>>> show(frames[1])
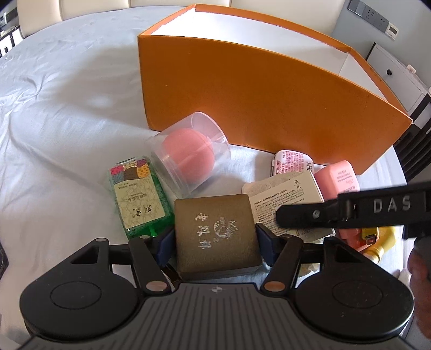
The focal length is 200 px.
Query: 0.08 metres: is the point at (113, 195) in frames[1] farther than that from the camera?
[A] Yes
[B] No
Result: A
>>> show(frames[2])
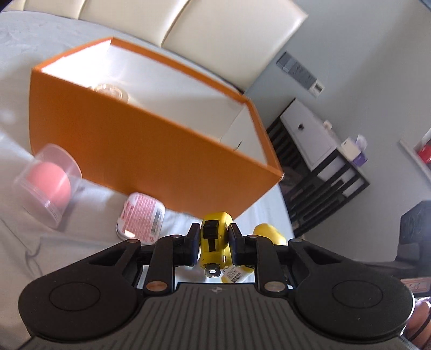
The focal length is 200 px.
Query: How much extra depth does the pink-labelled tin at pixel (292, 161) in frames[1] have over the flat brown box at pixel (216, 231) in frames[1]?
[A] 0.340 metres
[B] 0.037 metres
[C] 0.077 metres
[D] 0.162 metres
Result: C
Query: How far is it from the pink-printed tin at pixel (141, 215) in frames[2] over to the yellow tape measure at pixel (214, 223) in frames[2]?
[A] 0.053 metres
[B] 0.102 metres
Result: B
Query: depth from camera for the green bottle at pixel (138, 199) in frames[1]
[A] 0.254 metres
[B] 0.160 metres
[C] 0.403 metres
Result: B
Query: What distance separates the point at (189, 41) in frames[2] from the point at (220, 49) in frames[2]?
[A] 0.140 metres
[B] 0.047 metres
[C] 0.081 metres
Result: A
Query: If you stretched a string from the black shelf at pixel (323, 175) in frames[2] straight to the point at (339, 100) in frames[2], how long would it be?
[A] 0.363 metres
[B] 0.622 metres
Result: B
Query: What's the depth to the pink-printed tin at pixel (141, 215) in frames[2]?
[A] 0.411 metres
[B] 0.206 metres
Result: B
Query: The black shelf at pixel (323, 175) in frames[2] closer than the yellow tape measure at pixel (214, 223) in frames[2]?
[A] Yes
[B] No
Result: B
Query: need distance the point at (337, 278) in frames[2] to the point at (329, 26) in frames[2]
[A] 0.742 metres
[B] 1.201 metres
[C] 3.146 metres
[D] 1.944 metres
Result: B
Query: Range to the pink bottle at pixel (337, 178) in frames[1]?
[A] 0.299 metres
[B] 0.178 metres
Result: B
